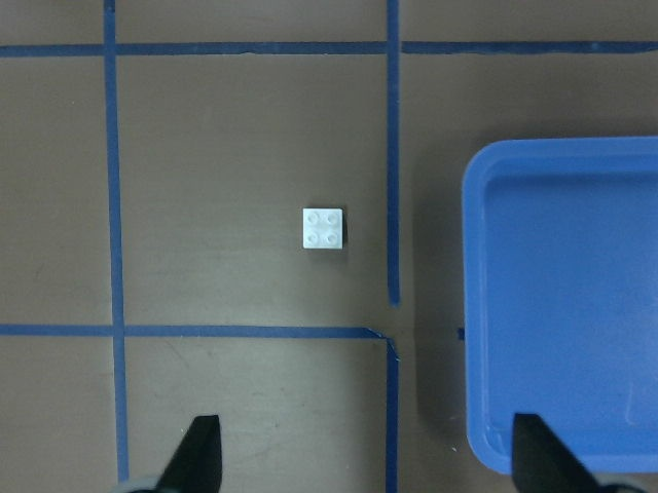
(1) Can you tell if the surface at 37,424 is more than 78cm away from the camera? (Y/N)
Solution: N
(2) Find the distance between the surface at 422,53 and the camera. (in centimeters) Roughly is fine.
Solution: 36cm
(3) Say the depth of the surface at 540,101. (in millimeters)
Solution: 352mm
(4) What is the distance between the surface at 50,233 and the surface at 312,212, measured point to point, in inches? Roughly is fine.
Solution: 8in
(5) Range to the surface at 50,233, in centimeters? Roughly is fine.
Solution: 37cm
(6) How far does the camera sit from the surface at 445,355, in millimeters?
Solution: 372mm
